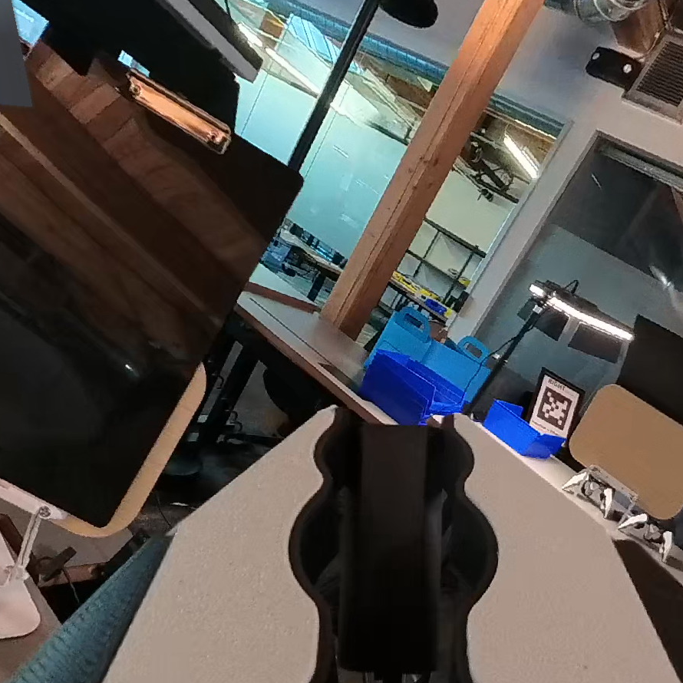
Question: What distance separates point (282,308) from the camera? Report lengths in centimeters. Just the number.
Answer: 283.6

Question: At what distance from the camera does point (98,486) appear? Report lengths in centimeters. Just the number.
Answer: 65.8

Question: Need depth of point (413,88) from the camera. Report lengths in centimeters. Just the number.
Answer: 512.6

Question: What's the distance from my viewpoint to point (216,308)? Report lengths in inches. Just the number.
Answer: 27.3

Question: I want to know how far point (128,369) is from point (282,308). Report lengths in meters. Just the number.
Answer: 2.162

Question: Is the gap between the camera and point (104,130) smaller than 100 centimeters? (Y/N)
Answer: Y

